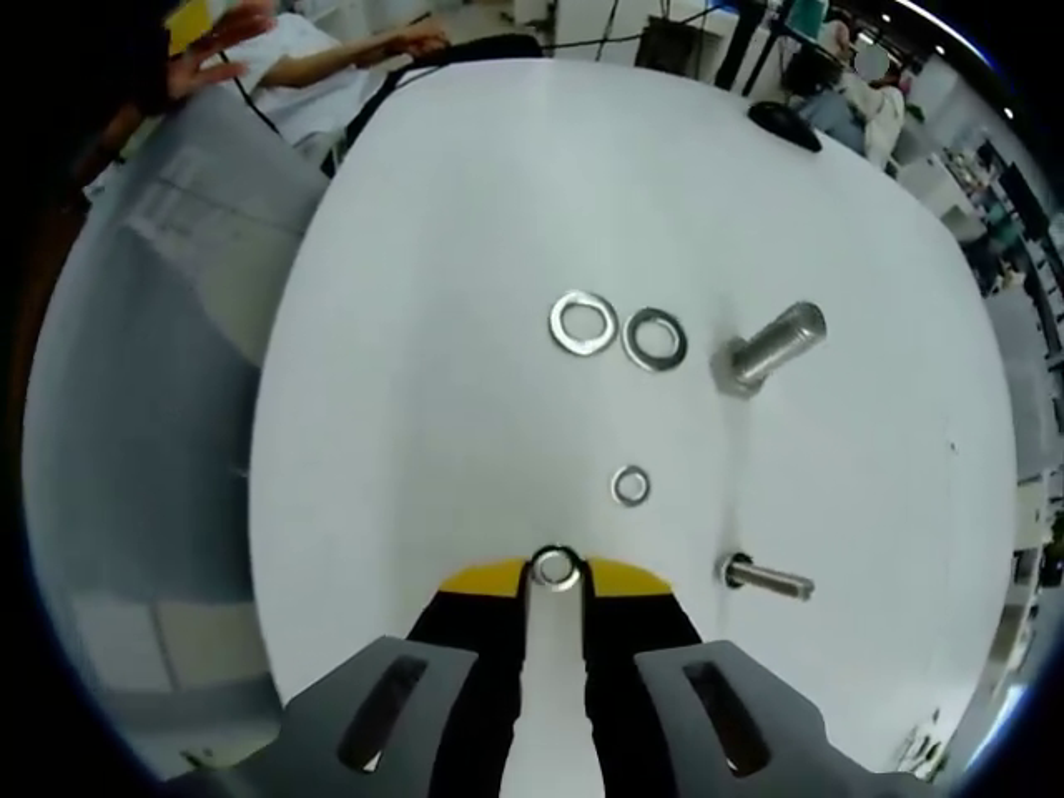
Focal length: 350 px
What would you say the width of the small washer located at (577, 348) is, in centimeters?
3.4 cm.

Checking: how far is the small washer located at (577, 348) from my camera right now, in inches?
6.7 in.

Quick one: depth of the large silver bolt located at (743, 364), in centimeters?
15.0 cm.

